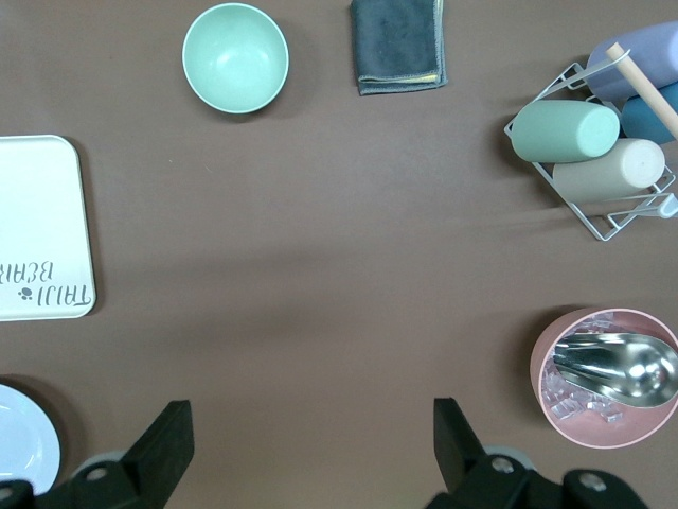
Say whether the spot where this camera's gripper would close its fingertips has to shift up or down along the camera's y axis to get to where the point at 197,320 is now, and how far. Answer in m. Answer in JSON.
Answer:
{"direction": "down", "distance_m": 0.038}

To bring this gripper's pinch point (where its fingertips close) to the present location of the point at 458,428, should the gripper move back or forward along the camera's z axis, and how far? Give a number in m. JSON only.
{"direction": "back", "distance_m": 0.040}

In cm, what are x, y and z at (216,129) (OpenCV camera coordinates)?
(-17.9, -18.0, 58.4)

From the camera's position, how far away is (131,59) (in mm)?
570

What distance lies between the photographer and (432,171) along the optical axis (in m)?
0.59

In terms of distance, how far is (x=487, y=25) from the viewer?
1.860 feet

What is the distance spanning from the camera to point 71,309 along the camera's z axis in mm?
610

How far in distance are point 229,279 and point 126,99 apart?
294 mm

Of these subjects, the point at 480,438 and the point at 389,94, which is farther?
the point at 480,438

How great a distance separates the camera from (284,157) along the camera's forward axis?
589mm

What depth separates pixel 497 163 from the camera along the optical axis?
1.943 feet

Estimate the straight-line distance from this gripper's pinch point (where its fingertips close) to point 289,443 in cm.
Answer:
54.5

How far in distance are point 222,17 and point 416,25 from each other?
0.848 feet

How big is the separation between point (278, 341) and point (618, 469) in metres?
0.59

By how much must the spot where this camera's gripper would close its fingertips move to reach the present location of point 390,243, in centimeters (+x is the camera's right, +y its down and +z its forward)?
(8.3, -7.9, 44.3)

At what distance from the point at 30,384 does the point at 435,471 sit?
2.148 ft

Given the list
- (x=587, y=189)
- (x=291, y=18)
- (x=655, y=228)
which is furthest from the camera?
(x=655, y=228)

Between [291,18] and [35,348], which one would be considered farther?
[35,348]

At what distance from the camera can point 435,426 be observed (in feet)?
0.49

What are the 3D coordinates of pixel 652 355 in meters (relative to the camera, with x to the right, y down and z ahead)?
(0.426, 0.137, 0.557)

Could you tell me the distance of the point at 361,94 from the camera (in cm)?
57.8

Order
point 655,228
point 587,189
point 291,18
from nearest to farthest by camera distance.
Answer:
1. point 587,189
2. point 291,18
3. point 655,228

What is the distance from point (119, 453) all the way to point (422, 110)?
706 mm

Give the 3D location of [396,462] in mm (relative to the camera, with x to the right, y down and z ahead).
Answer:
(88, 331, 654)

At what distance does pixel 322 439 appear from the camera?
648 millimetres

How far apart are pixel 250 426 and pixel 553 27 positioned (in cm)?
74.0
